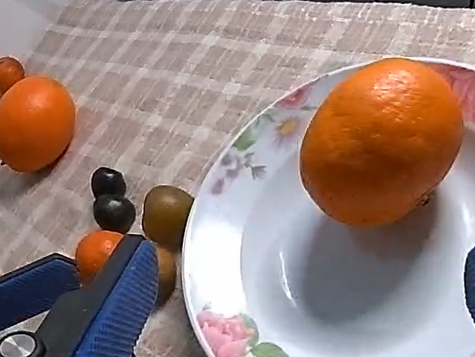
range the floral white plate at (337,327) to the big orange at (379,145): 3.4in
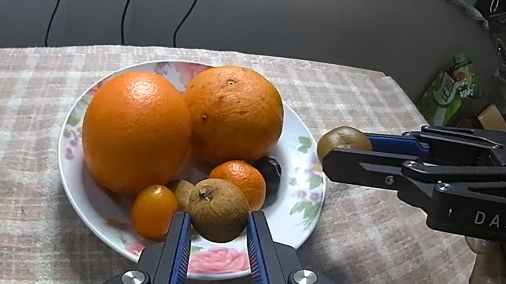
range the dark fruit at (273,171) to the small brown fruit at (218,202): 3.7in
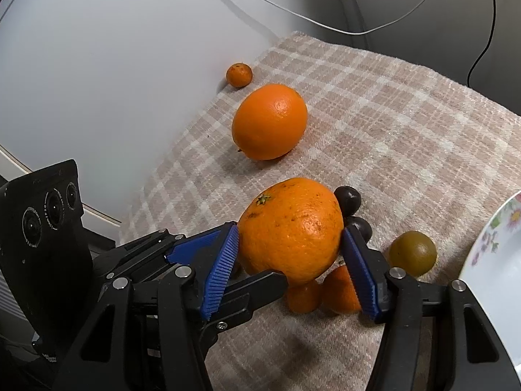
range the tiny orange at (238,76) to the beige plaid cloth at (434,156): 10.5in
